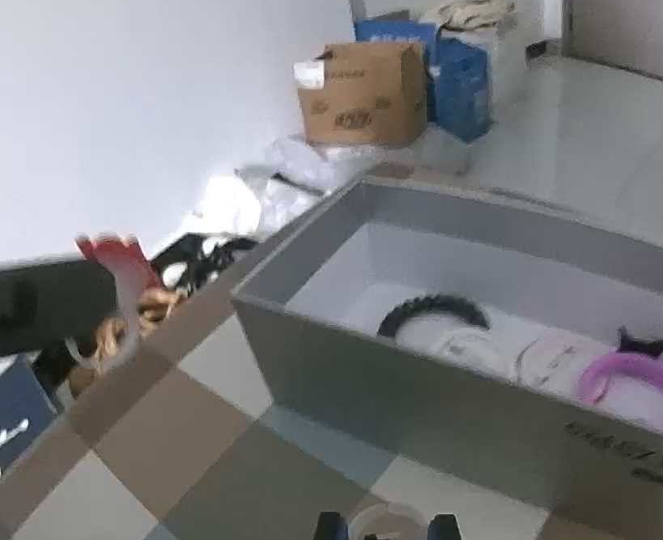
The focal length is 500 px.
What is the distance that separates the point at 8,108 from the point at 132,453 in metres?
0.848

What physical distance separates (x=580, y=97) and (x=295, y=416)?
6.302ft

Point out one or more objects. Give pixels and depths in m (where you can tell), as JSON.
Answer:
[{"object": "black bracelet", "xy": [433, 305]}, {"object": "box", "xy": [457, 396], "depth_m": 0.145}, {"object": "purple bracelet", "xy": [639, 384]}, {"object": "checked tablecloth", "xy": [150, 453], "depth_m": 0.211}]

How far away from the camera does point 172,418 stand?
22.5cm

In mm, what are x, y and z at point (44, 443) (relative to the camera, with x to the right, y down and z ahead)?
(-161, 83, 230)

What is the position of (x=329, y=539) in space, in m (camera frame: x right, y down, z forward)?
(-0.001, 0.057, 0.096)

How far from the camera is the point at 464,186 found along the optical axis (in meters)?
0.351

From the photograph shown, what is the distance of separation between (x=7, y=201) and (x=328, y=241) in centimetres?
85.8

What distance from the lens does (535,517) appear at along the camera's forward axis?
15.2cm

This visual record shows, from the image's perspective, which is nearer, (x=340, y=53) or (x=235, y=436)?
(x=235, y=436)

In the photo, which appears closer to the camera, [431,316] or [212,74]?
[431,316]

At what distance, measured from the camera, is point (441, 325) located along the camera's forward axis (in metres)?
0.239

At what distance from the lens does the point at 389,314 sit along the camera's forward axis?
244 millimetres

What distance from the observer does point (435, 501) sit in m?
0.167

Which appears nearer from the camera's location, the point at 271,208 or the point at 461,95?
the point at 271,208

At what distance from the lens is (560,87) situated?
1.809m

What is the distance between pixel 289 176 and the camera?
1.206 metres

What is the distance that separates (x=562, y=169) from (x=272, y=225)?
2.540 ft
